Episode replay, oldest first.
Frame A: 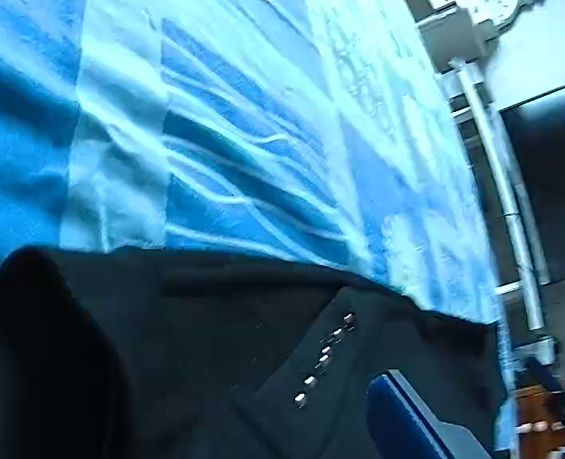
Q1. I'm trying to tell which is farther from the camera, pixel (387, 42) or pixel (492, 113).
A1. Pixel (492, 113)

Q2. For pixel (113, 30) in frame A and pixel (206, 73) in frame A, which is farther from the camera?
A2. Pixel (206, 73) in frame A

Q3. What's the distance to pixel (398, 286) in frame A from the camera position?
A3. Approximately 37.5 cm

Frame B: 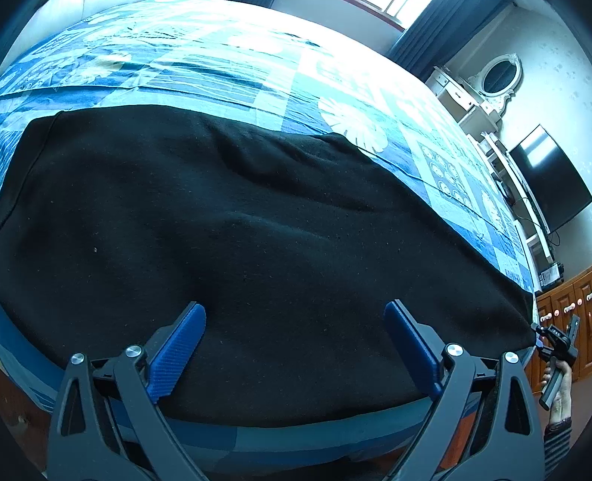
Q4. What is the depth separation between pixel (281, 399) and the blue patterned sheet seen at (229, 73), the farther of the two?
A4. Approximately 15.4 cm

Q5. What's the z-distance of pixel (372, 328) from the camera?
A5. Approximately 13.7 cm

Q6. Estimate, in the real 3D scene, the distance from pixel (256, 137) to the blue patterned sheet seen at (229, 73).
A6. Approximately 18.4 cm

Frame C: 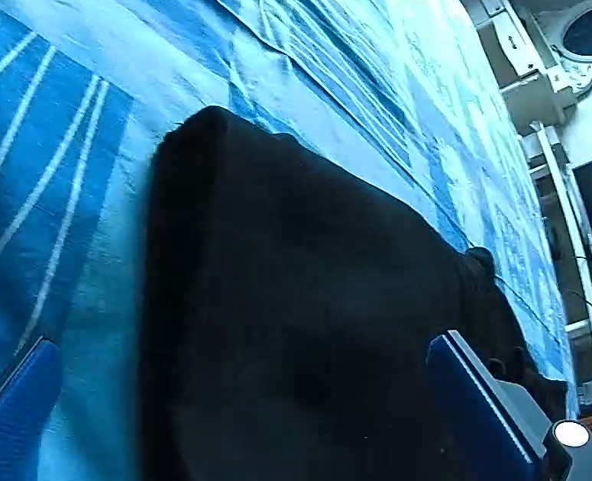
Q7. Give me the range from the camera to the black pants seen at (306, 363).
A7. Approximately 14.5 cm

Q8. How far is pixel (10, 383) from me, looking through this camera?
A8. Approximately 8.0 cm

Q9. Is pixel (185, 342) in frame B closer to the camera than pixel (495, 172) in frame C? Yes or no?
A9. Yes

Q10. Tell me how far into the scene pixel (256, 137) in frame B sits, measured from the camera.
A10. Approximately 16.6 cm

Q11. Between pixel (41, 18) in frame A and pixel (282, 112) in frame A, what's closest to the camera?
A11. Pixel (41, 18) in frame A

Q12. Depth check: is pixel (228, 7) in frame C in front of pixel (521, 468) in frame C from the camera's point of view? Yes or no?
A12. No

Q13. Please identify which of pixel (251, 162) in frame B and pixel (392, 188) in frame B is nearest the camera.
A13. Pixel (251, 162) in frame B

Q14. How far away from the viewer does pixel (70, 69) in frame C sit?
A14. Approximately 13.2 cm

